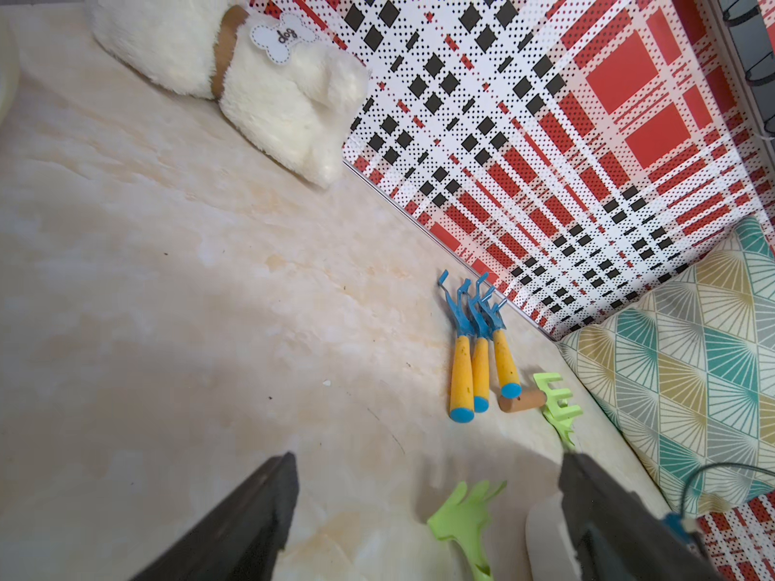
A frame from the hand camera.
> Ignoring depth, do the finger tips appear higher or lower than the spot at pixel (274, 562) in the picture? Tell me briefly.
The finger tips are higher in the picture.
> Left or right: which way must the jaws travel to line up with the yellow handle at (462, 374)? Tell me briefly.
Looks like right.
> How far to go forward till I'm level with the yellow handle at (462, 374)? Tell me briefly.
About 8.8 inches along the axis.
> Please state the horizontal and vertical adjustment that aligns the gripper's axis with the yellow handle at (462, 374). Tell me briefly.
It's 1.6 inches right and 6.2 inches down.
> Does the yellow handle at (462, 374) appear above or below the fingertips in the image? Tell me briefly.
The yellow handle at (462, 374) appears above the fingertips in the image.
